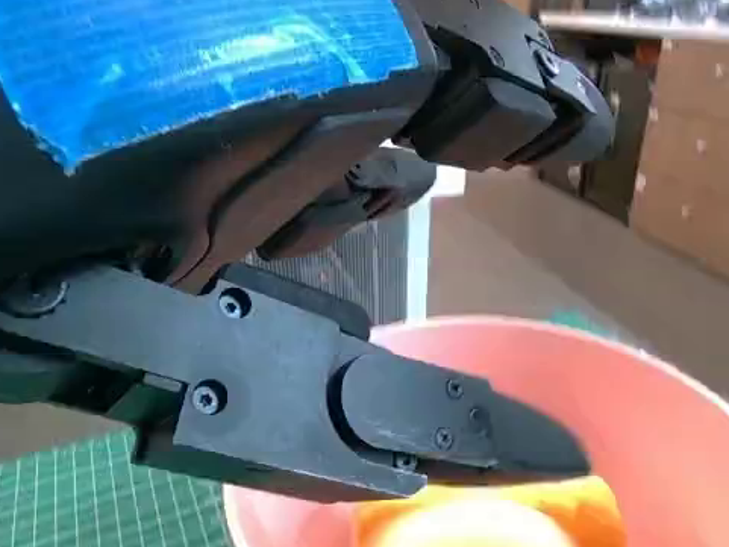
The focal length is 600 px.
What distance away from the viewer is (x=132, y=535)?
299 mm

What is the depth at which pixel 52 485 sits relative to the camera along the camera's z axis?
0.335 m

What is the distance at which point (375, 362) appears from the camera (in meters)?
0.101

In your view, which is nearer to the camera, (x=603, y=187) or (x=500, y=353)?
(x=500, y=353)

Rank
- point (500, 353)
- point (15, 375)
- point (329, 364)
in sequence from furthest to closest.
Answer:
point (500, 353) → point (329, 364) → point (15, 375)

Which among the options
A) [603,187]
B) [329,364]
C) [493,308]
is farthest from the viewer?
[603,187]

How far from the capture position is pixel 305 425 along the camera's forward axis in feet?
0.295

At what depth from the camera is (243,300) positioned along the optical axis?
0.301 feet

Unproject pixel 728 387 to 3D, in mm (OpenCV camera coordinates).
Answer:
(994, 310, 1559)

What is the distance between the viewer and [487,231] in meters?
2.640

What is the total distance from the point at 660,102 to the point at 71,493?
2645 millimetres

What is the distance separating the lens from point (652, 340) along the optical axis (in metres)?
1.788

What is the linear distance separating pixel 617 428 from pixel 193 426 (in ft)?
0.767

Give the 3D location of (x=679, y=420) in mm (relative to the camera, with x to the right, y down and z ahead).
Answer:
(133, 62, 242)

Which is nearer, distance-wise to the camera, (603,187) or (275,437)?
(275,437)

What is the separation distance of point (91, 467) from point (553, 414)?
0.868 feet

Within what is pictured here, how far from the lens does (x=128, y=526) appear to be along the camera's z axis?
0.305 m

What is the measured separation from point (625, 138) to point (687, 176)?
0.395m

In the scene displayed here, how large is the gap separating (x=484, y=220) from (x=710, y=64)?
1.077m

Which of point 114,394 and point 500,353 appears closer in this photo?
point 114,394

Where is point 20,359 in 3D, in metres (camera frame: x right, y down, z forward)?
(-0.037, 0.009, 0.065)

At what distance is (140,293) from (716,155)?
254.6cm

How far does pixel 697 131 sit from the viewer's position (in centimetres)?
225.8
